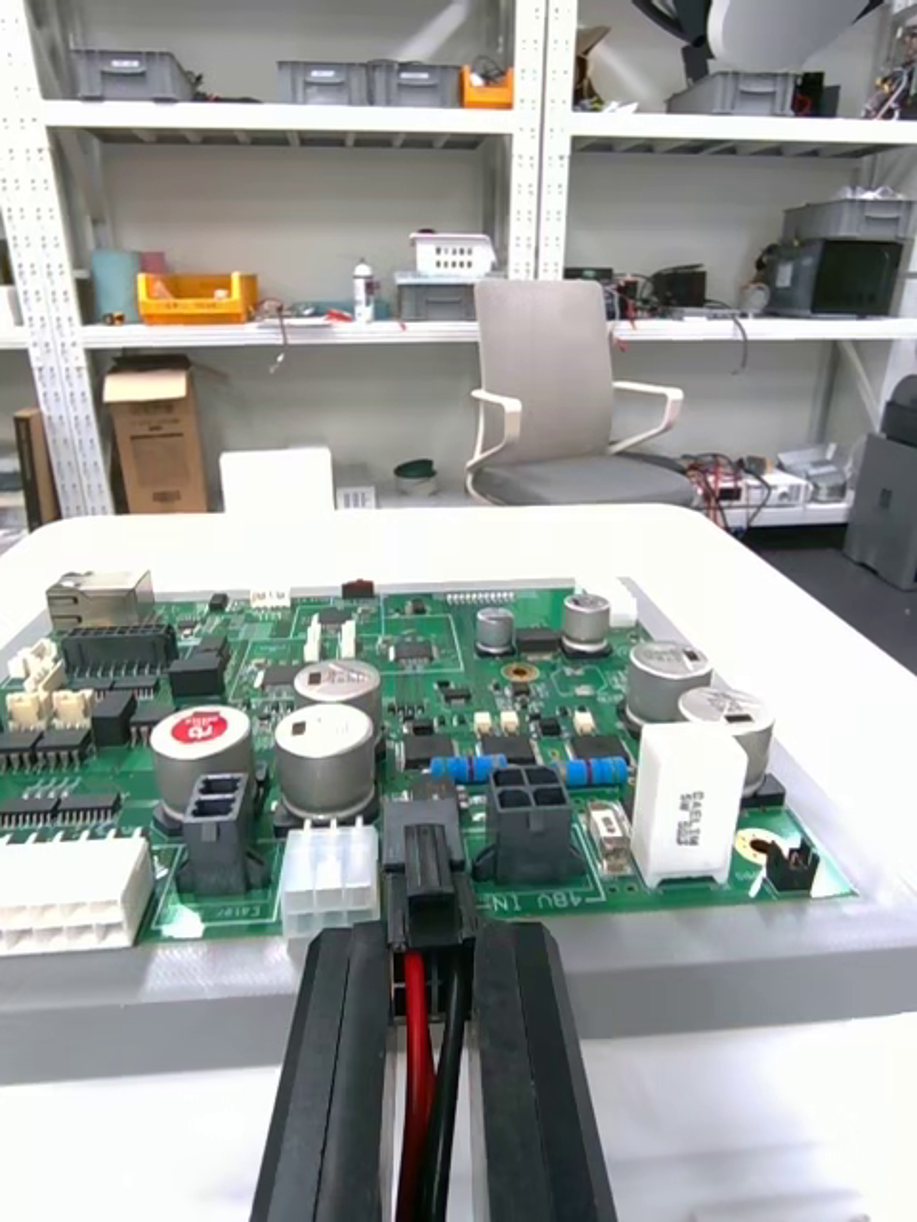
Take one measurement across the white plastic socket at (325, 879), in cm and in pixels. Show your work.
Real span ~ 1.5 cm
Edges: (280, 882), (379, 876)
Apparent span = sqrt((379 - 280)**2 + (882 - 876)**2) = 99 px
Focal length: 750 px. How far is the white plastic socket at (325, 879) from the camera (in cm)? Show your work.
Distance from the camera = focal length * real span / apparent span = 750 * 1.5 / 99 = 11.4 cm
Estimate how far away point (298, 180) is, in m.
2.527
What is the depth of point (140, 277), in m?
2.188
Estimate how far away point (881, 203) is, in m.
2.322
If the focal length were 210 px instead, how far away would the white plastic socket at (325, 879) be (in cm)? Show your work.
Distance from the camera = focal length * real span / apparent span = 210 * 1.5 / 99 = 3.2 cm
